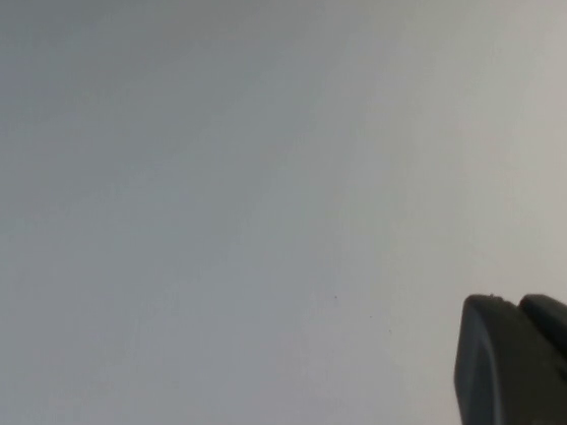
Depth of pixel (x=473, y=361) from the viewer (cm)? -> about 10.6 cm
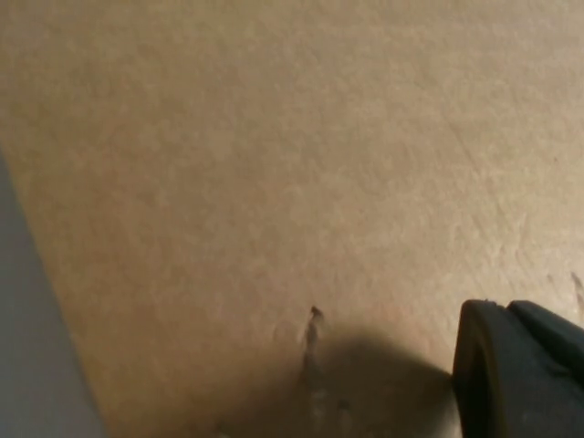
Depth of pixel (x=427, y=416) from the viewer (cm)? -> about 12.0 cm
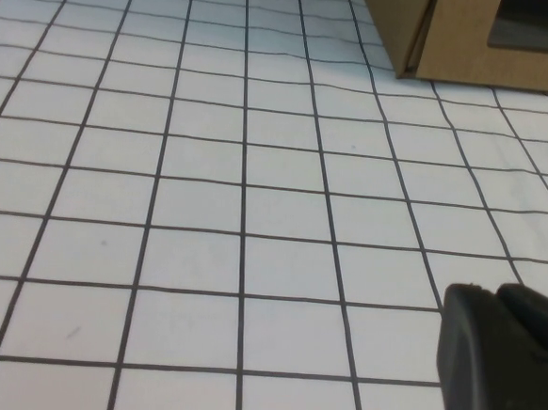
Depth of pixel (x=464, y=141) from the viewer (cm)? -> about 38.1 cm
